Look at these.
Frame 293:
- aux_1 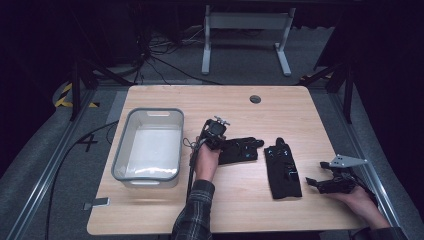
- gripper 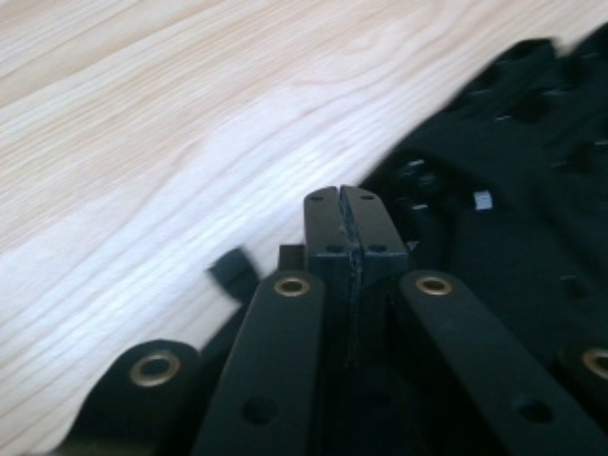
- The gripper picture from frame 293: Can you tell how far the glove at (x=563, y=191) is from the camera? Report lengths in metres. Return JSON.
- {"estimate_m": 0.139}
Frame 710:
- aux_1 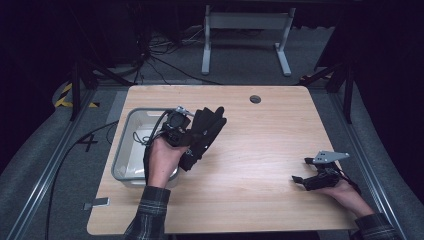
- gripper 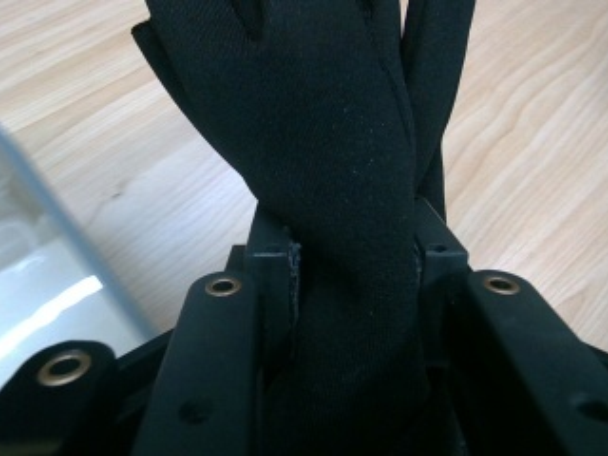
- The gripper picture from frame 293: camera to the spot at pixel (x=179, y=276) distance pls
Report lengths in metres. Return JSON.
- {"estimate_m": 0.137}
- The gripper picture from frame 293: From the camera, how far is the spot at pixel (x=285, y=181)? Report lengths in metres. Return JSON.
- {"estimate_m": 0.149}
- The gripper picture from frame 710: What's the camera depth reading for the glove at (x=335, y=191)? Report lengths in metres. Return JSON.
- {"estimate_m": 0.083}
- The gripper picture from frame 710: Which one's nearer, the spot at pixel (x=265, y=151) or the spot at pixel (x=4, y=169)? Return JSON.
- {"estimate": "spot at pixel (x=265, y=151)"}
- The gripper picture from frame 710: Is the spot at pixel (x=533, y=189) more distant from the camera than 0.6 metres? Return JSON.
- {"estimate": false}
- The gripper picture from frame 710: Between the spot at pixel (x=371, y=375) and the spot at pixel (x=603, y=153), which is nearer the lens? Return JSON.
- {"estimate": "spot at pixel (x=371, y=375)"}
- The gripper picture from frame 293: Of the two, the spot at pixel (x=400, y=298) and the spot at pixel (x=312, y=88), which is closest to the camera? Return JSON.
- {"estimate": "spot at pixel (x=400, y=298)"}
